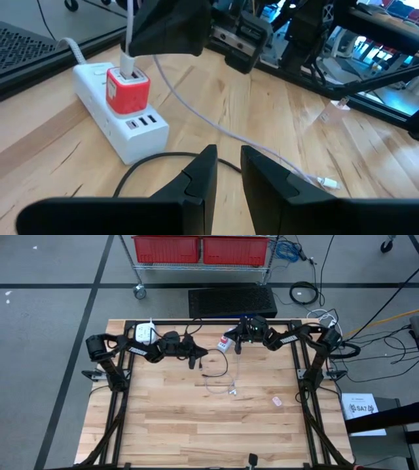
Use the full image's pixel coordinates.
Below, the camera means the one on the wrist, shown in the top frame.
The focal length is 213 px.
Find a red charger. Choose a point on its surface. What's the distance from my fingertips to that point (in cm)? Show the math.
Where the fingertips would meet: pixel (230, 156), depth ≈ 11.0 cm
Red charger: pixel (127, 92), depth ≈ 19.0 cm
Forward = object depth − fingertip depth = 19.0 − 11.0 = 8.0 cm
Right of the fingertips ≈ -8.5 cm
Down from the fingertips ≈ -4.3 cm
Straight-line distance = √(forward² + right² + down²) = √(8.0² + (-8.5)² + (-4.3)²) = 12.4 cm
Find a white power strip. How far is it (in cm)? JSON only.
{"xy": [131, 133], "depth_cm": 19.3}
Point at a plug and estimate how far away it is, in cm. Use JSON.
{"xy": [128, 64], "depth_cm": 18.6}
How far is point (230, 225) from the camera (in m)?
0.200
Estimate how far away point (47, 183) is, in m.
0.175
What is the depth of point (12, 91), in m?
0.229
